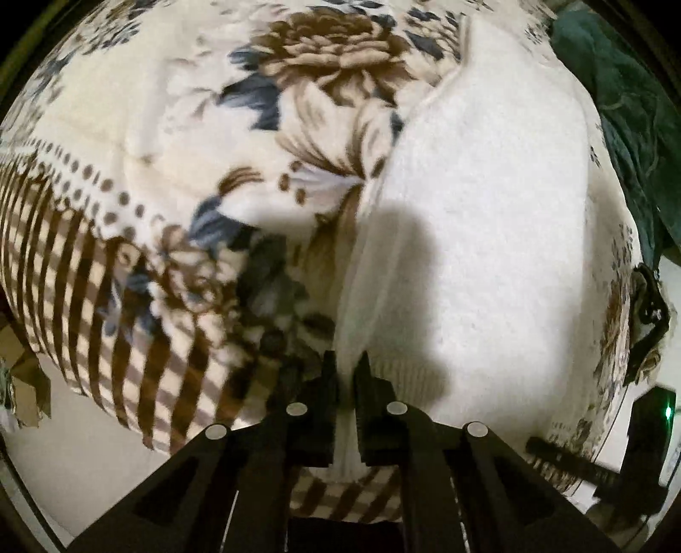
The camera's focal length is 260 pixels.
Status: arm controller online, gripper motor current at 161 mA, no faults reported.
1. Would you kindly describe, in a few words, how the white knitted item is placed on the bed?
Lying flat, partly folded
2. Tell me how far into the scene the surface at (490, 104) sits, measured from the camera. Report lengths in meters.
0.149
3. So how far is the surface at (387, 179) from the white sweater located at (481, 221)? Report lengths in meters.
0.071
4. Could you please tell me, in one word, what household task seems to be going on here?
Folding
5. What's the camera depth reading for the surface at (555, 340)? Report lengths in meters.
0.152
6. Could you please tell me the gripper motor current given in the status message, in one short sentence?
The gripper motor current is 161 mA.
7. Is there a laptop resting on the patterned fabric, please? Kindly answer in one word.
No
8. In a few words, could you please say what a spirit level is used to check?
Whether a surface is level
